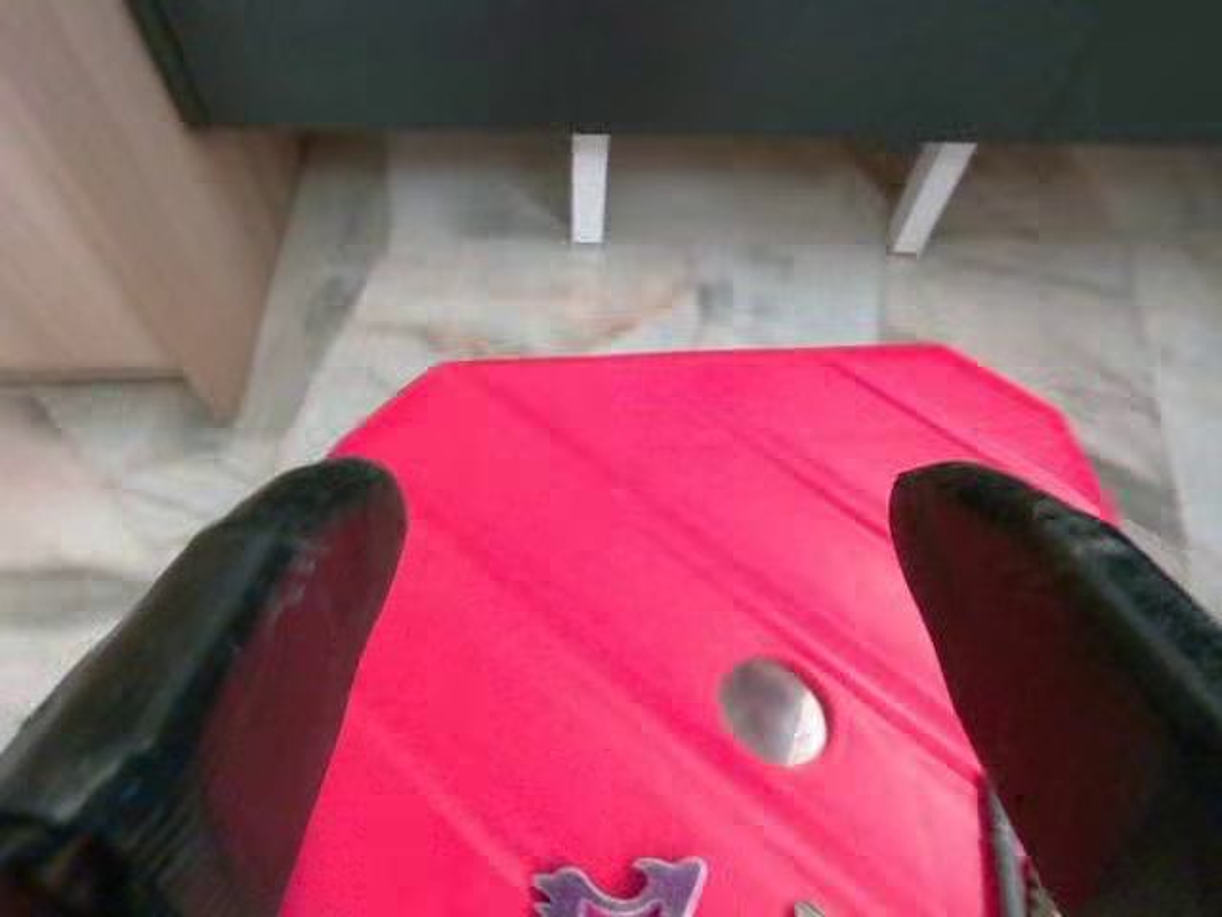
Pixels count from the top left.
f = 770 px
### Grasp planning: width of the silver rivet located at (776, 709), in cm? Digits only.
3.1

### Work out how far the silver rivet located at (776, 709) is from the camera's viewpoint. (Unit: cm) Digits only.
21.3

